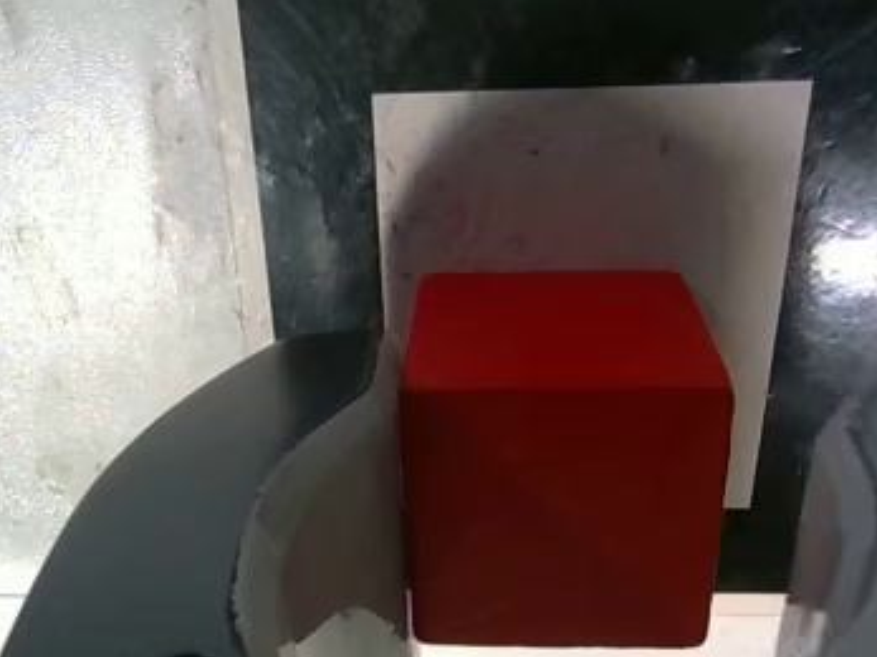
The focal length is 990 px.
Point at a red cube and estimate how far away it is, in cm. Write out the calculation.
Location: (562, 461)
Endpoints: (403, 459), (726, 459)
Span in the image = 726 - 403 = 323 px
Actual span: about 3.7 cm
Distance = focal length * actual span / span in the image = 990 * 3.7 / 323 = 11.3 cm
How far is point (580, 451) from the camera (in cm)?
11.4
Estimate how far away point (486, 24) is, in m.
0.14
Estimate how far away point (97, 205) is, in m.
0.15
